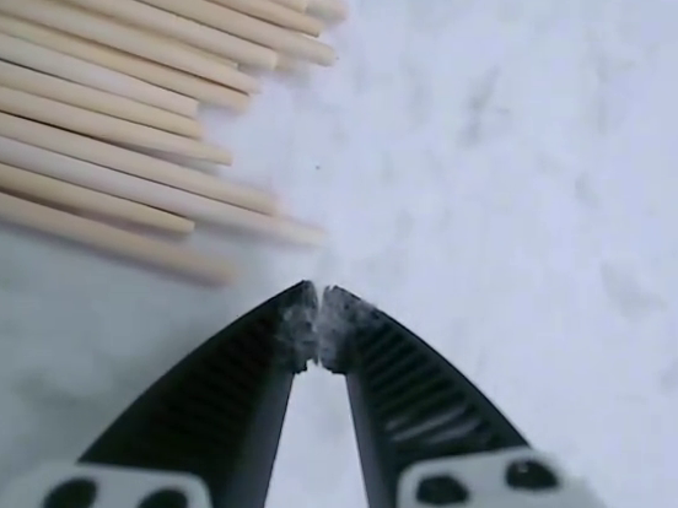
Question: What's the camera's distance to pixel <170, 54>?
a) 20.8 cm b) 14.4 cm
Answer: b

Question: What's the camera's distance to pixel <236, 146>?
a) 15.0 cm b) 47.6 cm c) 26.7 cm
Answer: a

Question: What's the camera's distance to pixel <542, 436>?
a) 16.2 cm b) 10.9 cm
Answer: a

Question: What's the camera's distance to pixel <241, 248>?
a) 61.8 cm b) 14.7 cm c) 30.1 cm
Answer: b

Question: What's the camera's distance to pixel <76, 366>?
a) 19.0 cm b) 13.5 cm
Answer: b

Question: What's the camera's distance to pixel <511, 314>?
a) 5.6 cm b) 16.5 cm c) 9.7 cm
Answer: b

